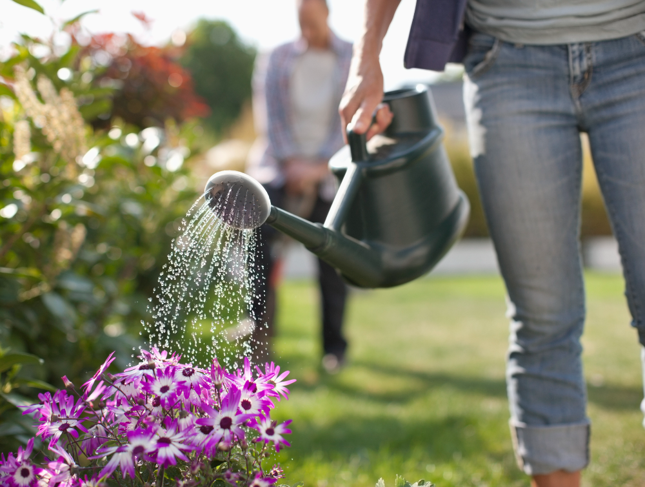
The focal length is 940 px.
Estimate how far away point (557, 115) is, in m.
2.053
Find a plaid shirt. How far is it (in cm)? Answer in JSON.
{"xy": [283, 106], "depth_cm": 353.8}
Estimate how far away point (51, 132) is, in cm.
221.6
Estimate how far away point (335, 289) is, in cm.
362.8
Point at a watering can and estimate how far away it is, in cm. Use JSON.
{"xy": [371, 199], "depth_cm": 204.7}
